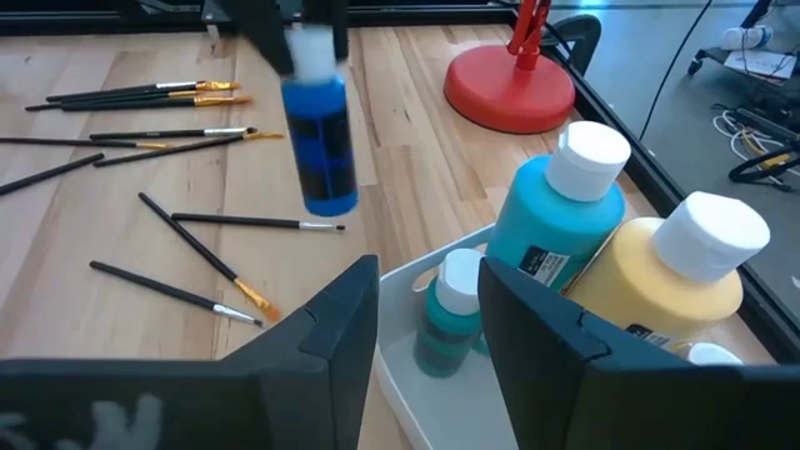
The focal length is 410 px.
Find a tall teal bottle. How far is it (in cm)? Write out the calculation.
Position in the image: (563, 213)
Edges: (517, 174), (615, 226)
Span in the image = √((615 − 517)² + (226 − 174)²) = 111 px
Real span ≈ 4.7 cm
Distance from the camera = focal length × real span / span in the image = 410 × 4.7 / 111 = 17.4 cm
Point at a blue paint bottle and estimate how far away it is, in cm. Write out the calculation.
Position in the image: (315, 99)
Edges: (305, 28), (329, 215)
Span in the image = √((329 − 305)² + (215 − 28)²) = 189 px
Real span ≈ 9.7 cm
Distance from the camera = focal length × real span / span in the image = 410 × 9.7 / 189 = 21.0 cm
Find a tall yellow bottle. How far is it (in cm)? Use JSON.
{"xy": [659, 283], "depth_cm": 14.9}
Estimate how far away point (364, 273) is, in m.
0.092
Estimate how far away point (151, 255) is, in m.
0.305
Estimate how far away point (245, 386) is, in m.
0.035
